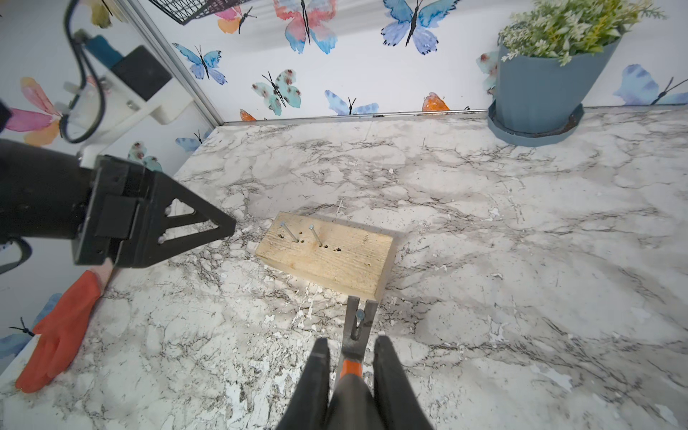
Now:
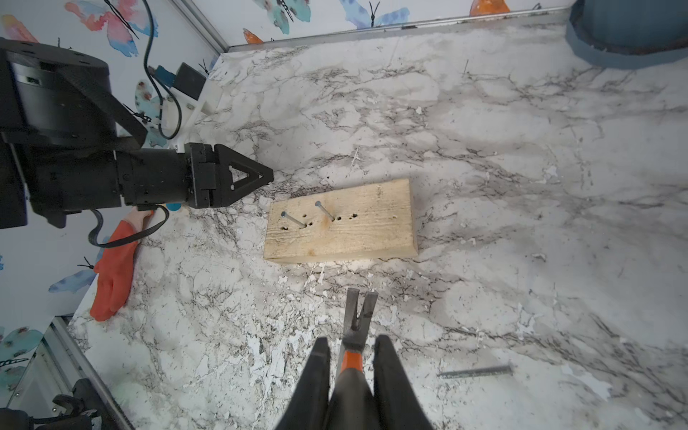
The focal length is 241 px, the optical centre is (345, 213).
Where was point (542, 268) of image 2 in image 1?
[501, 285]
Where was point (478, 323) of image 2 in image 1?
[458, 337]
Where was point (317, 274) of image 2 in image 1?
[306, 309]
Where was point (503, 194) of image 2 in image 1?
[462, 229]
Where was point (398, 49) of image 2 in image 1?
[371, 129]
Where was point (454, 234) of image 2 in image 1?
[428, 263]
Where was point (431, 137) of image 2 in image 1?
[402, 190]
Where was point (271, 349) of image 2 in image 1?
[253, 395]
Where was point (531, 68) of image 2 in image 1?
[469, 144]
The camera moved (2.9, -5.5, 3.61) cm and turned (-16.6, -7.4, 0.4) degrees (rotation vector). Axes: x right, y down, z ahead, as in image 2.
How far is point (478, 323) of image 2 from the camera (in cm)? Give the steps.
Same point in image 1: (458, 337)
Lens distortion: small, but non-square pixels can throw off triangulation
Depth ≈ 24.5 cm
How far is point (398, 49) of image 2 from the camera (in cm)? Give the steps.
Same point in image 1: (371, 129)
Lens distortion: small, but non-square pixels can throw off triangulation
Depth ≈ 41.4 cm
